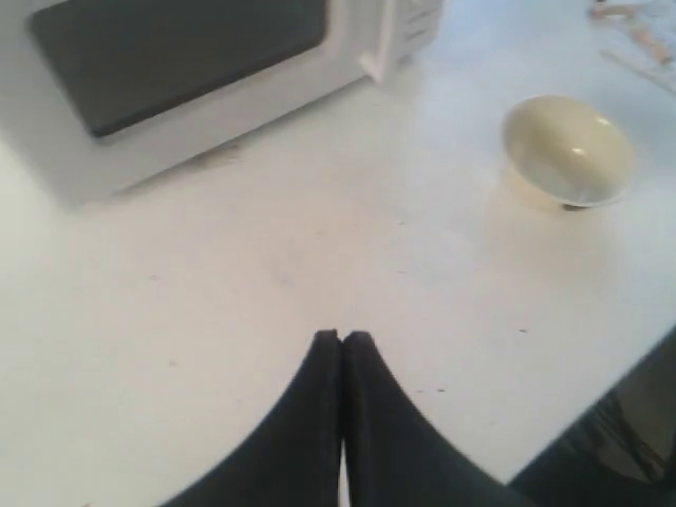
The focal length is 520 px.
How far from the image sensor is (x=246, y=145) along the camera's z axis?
52.5 cm

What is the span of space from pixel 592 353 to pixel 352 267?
0.210 metres

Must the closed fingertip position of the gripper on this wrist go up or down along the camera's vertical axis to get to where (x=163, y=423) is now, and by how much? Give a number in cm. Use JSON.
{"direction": "down", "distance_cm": 10.9}

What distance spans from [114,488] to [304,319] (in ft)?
0.581

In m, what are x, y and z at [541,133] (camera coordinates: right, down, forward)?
(0.208, -0.098, 0.530)

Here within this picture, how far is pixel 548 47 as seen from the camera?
25.48 inches

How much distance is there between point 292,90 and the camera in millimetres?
497

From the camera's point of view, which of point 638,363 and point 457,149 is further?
point 457,149

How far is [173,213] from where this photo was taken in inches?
18.69

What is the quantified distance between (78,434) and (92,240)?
161mm

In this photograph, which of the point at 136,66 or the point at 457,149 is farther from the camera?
the point at 457,149

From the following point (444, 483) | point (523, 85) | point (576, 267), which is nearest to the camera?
point (444, 483)

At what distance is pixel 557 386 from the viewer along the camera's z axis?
0.415 meters

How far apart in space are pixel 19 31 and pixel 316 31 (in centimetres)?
23.7

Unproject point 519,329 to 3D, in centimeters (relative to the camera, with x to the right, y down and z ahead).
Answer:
(15.4, 8.3, 43.9)

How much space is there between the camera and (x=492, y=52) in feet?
2.083

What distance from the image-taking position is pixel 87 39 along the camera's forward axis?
0.326 m

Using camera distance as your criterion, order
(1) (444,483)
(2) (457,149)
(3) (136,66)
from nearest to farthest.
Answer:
1. (1) (444,483)
2. (3) (136,66)
3. (2) (457,149)

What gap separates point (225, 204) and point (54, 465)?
24.1 centimetres

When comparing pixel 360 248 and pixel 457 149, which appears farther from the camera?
pixel 457 149

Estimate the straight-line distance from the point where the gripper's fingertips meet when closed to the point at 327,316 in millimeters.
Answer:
318

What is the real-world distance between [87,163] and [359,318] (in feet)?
0.821

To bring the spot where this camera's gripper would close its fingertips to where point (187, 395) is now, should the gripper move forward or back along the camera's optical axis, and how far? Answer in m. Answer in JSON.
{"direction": "forward", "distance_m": 0.274}

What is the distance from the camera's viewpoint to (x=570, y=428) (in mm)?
405

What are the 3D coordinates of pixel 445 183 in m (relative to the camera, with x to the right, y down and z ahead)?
(0.109, -0.047, 0.520)

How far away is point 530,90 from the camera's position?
0.602 metres

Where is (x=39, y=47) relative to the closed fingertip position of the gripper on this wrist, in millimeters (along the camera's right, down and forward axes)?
(-176, -140, 190)
